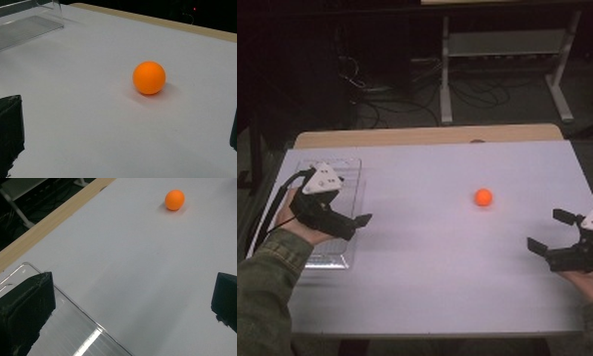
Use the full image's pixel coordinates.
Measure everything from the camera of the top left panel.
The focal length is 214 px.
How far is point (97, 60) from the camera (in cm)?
35.6
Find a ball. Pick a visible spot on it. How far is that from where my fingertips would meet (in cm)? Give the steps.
Where the fingertips would meet: pixel (122, 98), depth ≈ 11.2 cm
Ball: pixel (149, 77), depth ≈ 24.8 cm
Ahead = object depth - fingertip depth = 24.8 - 11.2 = 13.6 cm
Right of the fingertips ≈ 4.2 cm
Down from the fingertips ≈ -1.6 cm
Straight-line distance = √(ahead² + right² + down²) = √(13.6² + 4.2² + (-1.6)²) = 14.3 cm
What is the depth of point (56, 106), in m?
0.266
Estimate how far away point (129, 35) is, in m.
0.432
